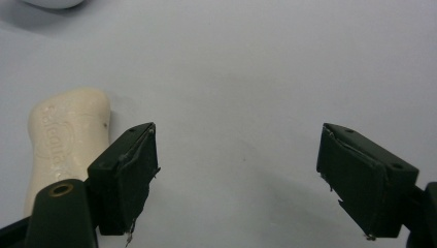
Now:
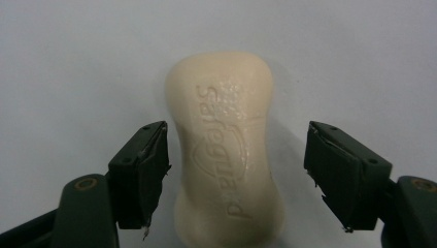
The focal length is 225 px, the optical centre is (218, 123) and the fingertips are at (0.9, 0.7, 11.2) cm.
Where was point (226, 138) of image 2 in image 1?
[60, 131]
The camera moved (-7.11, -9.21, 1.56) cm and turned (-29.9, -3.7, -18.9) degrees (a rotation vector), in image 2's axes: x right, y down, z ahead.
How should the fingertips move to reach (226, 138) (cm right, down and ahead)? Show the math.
Match in image 1: (60, 131)
Lens distortion: small
Corrected for the turn = (60, 131) rotated by (29.9, 3.7, 18.9) degrees = (80, -53)
Disparity in y = -53 − 138 = -191 px
Pixels from centre = -53 − 123 = -176 px
Depth = (focal length × move down − pixels from centre × move ahead) ÷ disparity = (225 × (-9.21) − (-176) × 1.56) ÷ (-191) = (-2072.25 − (-274.56)) ÷ (-191) = -1797.69 ÷ (-191) = 9.4 cm
Right of the camera = (x − centre x) × depth ÷ focal length = (226 − 218) × 9.4 ÷ 225 = 0.3 cm
Down from the camera = (y − centre y) × depth ÷ focal length = (138 − 123) × 9.4 ÷ 225 = 0.6 cm
From the fingertips = (right, down, depth) − fingertips = (0.3, 0.6, 9.4) − (0.9, 0.7, 11.2) = (-0.6, -0.1, -1.8) cm
Between the fingers? yes
